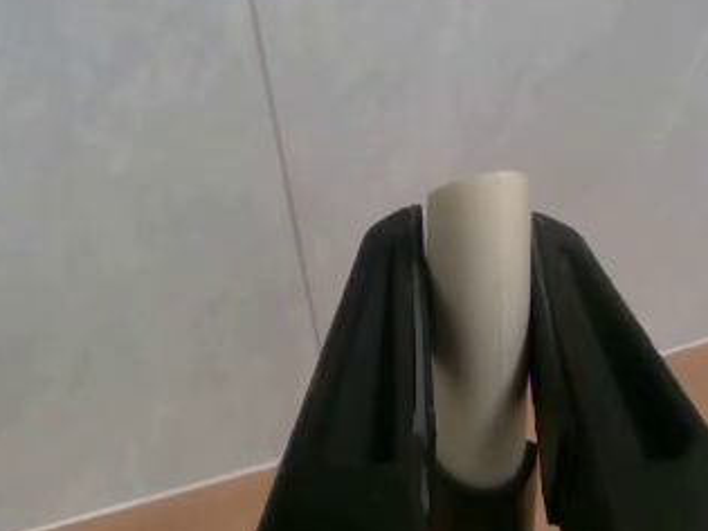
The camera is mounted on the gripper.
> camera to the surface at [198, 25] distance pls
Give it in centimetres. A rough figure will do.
46 cm
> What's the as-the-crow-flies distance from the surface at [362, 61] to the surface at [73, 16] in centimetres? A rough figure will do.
17 cm
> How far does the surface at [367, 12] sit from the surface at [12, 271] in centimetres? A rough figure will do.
28 cm
